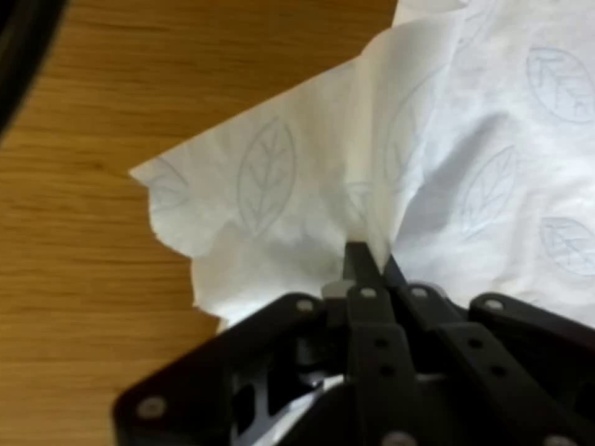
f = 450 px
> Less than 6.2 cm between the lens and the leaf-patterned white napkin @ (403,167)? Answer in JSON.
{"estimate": false}
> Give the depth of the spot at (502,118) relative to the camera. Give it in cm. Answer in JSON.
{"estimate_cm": 16.9}
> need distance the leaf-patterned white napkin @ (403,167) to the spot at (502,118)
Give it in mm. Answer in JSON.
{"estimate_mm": 50}
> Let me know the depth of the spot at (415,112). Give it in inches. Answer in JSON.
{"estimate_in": 5.8}
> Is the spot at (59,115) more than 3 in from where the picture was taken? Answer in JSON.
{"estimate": true}
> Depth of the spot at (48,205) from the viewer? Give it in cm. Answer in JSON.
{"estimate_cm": 15.9}
